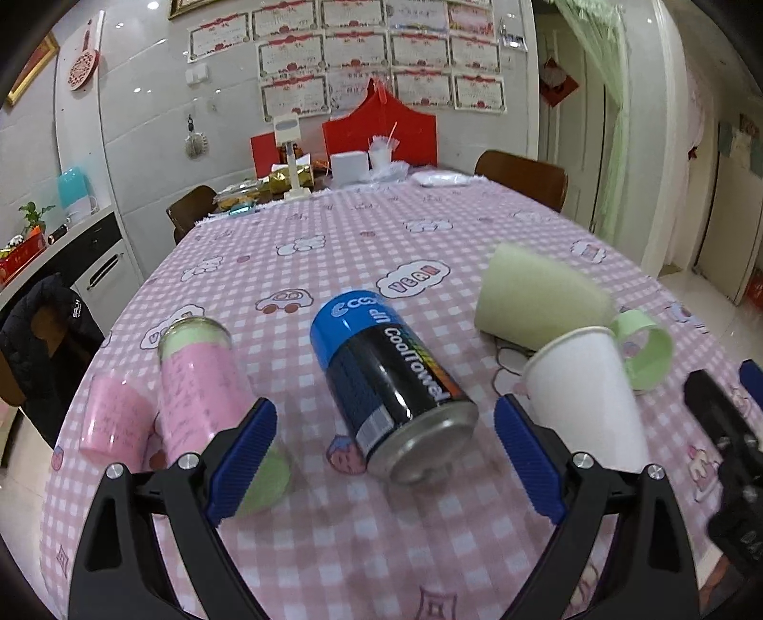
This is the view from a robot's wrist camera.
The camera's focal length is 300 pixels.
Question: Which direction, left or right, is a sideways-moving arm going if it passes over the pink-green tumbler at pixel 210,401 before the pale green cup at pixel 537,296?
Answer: Right.

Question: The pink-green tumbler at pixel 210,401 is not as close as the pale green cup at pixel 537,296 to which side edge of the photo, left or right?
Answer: Right.

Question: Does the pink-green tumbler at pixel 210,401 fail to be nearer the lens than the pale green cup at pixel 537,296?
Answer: No.

